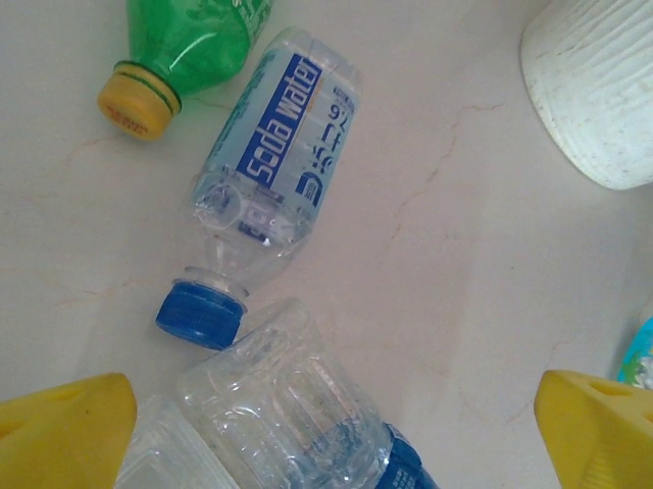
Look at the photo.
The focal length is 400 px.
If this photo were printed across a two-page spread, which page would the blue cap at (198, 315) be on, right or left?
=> left
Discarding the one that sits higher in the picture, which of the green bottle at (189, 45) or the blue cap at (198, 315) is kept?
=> the blue cap
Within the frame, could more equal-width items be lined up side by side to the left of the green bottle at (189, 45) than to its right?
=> no
